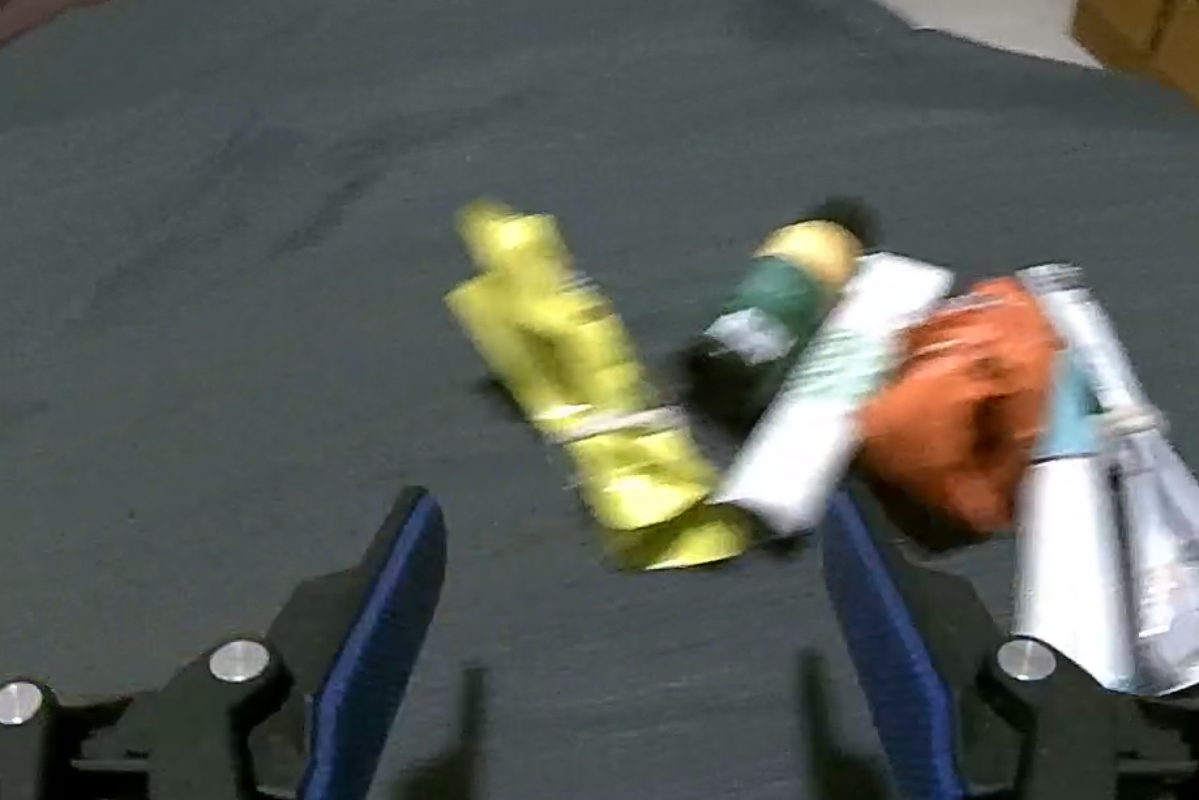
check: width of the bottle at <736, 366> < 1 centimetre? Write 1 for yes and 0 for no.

0

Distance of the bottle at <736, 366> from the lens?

17.1 centimetres

